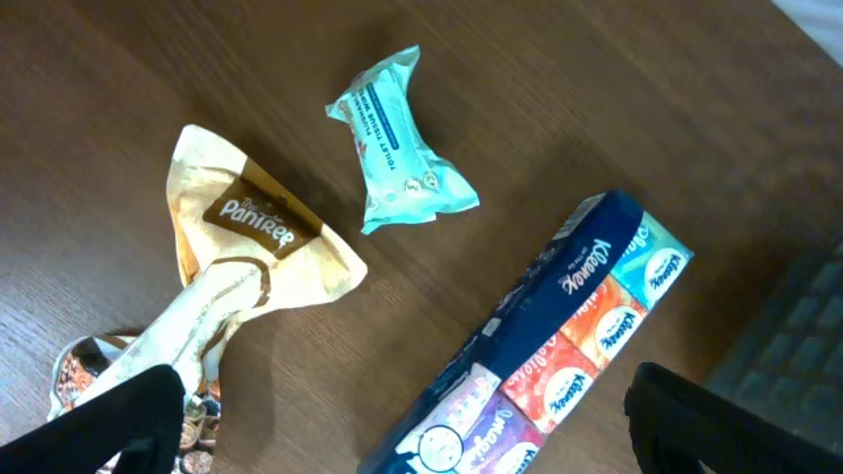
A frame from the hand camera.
How far is the multicolour tissue pack at pixel (x=514, y=382) beyond where the jaws currently end, along the gripper axis?
[A] 0.02 meters [B] 0.13 meters [C] 0.07 meters [D] 0.04 meters
-> B
Fingertips: closer than 0.1 meters to the snack pouch at pixel (x=268, y=262)?
[A] Yes [B] No
-> B
What's the camera's distance to the teal wipes packet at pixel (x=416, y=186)?
[A] 0.28 meters [B] 0.08 meters [C] 0.12 meters [D] 0.18 meters
-> A
Say whether the arm needs to shift left or right to align with the multicolour tissue pack at pixel (x=514, y=382).
[A] left [B] right
-> B
